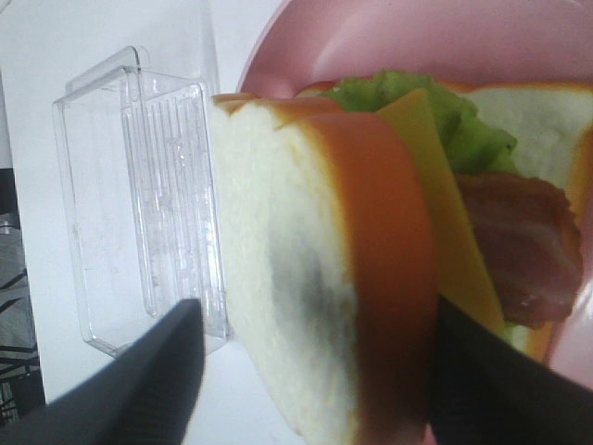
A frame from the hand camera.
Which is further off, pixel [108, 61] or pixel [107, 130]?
pixel [107, 130]
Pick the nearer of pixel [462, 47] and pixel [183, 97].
pixel [462, 47]
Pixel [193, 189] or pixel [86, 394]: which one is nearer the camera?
pixel [86, 394]
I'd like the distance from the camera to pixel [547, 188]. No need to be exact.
131 mm
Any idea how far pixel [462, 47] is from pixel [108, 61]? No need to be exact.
216 mm
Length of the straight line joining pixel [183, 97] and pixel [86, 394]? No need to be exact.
262 mm
